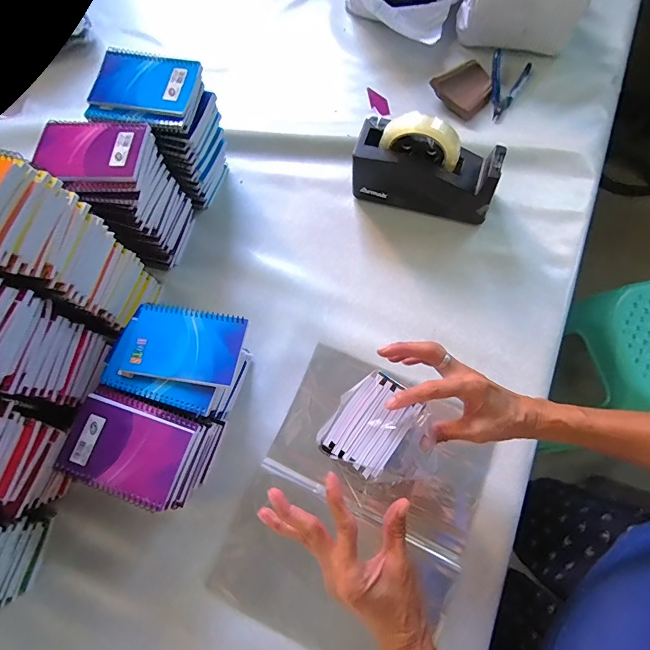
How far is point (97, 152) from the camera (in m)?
0.447
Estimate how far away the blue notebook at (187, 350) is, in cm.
43.1
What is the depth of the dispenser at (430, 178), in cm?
52.8
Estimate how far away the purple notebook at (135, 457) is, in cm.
40.0
